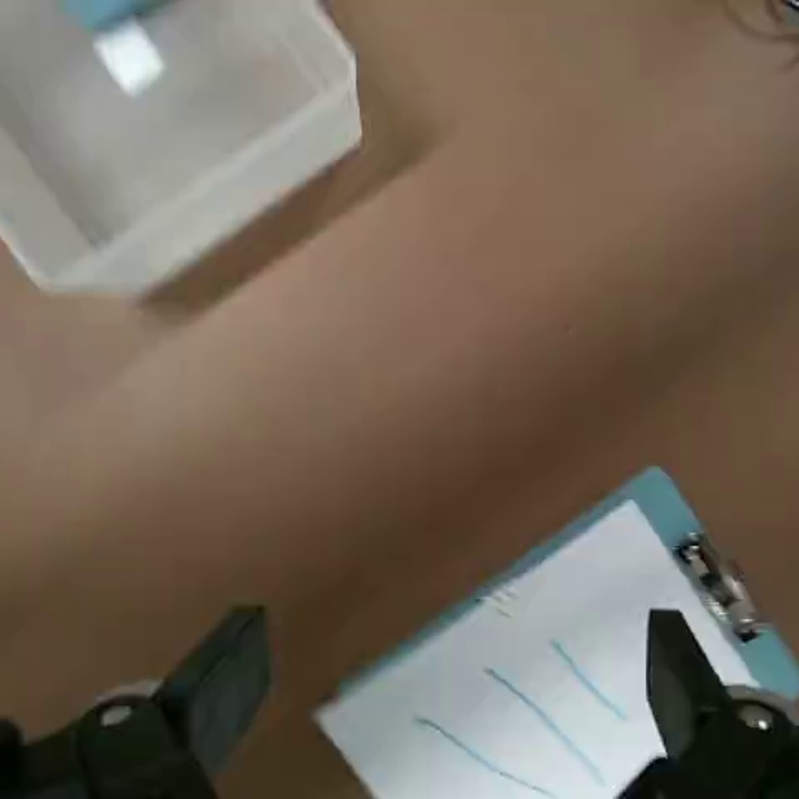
How far forward of the tool tip is the clip @ column 716, row 588, along the tool axis? Report lengths in centimetres. Number only.
34.7
L/R offset to the clip @ column 716, row 588 from the tips? Report lengths in centimetres.
17.9 to the right
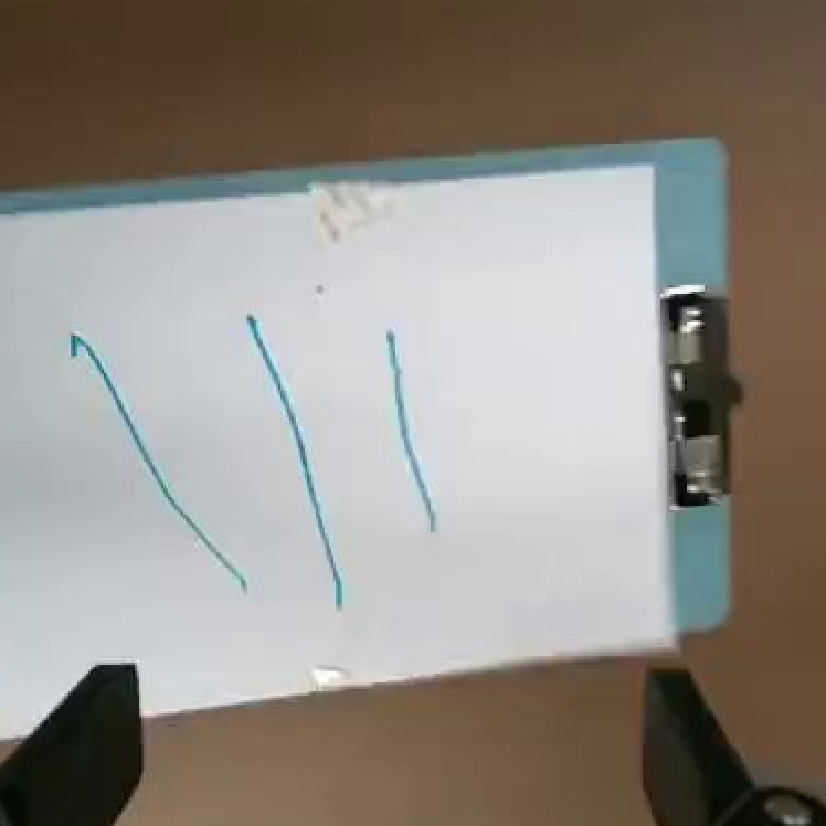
How far forward of the tool tip is the clip, along the tool axis? Report lengths in centimetres. Number only.
22.8
L/R offset to the clip from the tips? Report lengths in centimetres.
11.5 to the right
